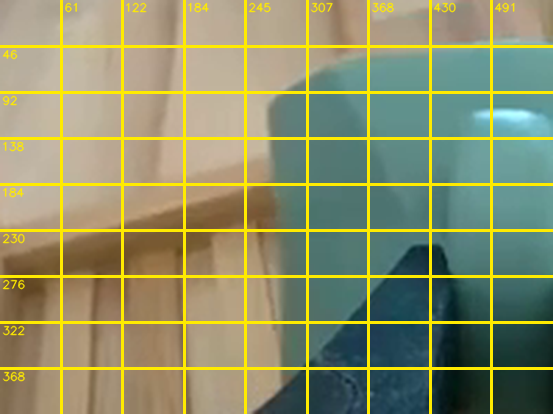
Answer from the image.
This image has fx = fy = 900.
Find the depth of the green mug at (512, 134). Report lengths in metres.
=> Estimated at 0.103 m.
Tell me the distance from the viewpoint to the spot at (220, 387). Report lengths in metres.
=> It's 0.260 m away.
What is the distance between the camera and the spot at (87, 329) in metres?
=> 0.290 m.
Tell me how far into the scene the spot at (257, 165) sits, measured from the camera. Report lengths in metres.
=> Looks like 0.313 m.
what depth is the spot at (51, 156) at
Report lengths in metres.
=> The spot at (51, 156) sits about 0.379 m away.
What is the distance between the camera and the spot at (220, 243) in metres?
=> Maybe 0.306 m.
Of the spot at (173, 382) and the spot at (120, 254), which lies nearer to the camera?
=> the spot at (173, 382)
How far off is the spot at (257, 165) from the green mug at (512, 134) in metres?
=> About 0.212 m apart.
